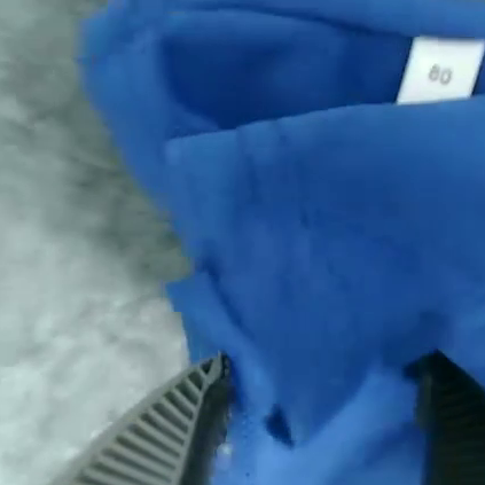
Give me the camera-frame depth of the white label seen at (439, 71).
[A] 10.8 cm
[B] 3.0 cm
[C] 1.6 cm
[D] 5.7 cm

A

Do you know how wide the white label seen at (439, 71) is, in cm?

1.4 cm.

